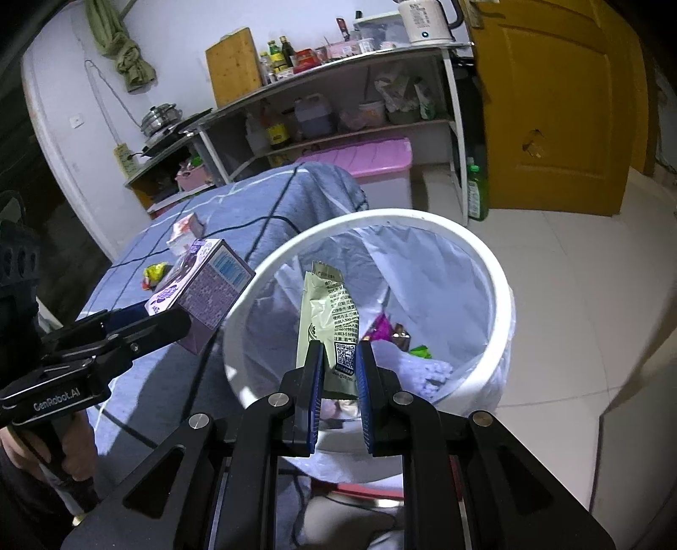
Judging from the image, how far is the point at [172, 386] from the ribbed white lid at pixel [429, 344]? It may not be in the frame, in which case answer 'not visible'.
not visible

